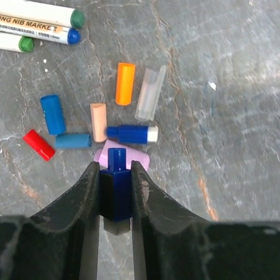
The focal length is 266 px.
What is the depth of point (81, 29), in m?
0.198
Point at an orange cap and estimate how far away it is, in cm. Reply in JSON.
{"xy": [125, 83], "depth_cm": 20.0}
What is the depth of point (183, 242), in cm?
3.4
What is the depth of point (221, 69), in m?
0.191
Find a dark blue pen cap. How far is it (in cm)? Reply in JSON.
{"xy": [116, 194], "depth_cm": 11.9}
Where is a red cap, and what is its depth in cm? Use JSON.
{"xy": [39, 145], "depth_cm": 23.5}
